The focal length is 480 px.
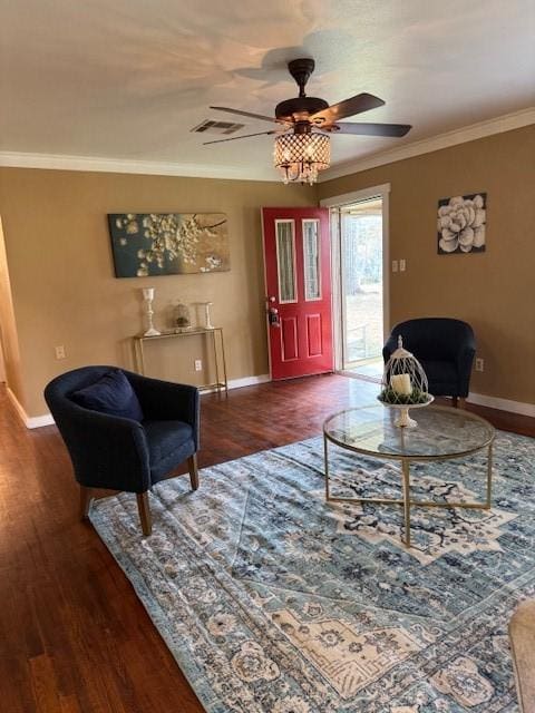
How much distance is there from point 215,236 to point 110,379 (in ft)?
9.25

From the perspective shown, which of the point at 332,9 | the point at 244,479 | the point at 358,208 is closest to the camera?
the point at 332,9

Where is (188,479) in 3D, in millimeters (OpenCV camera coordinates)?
(-505, 792, 3068)

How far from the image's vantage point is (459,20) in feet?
7.16

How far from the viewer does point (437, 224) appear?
4.46 meters

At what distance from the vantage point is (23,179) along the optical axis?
415 cm

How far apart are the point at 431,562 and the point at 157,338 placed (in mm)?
3534

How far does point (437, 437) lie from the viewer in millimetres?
2432

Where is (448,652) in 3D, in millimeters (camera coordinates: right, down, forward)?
(605, 988, 1593)

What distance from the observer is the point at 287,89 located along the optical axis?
116 inches

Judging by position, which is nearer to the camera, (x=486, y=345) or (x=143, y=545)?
(x=143, y=545)

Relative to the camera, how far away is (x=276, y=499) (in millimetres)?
2709

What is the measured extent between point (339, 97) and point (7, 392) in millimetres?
5150

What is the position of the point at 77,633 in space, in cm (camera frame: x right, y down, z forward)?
(-72, 105, 181)

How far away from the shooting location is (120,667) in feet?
5.37

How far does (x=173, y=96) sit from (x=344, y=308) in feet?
11.9

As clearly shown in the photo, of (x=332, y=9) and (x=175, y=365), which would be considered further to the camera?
(x=175, y=365)

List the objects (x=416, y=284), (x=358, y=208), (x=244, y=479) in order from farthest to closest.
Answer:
(x=358, y=208), (x=416, y=284), (x=244, y=479)

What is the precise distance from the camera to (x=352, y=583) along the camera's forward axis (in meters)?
1.96

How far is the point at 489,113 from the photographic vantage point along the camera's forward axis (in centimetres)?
367

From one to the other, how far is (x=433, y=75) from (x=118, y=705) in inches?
133

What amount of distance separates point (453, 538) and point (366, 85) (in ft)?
8.71

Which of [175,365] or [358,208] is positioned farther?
[358,208]
